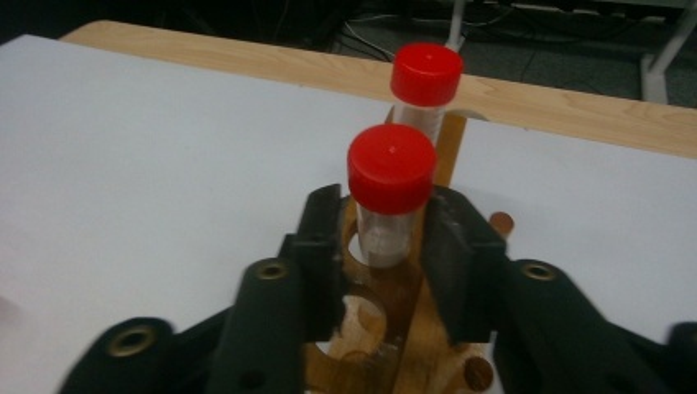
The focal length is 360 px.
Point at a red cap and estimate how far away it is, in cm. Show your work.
Pixel: (390, 151)
Edges: (383, 214), (398, 125)
Size in the image = sqrt((398 - 383)^2 + (214 - 125)^2) = 90 px
Physical size: about 1.8 cm
Distance from the camera = focal length * physical size / size in the image = 360 * 1.8 / 90 = 7.2 cm
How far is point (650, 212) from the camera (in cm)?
22.2
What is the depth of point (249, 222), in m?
0.24
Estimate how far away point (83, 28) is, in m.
0.51
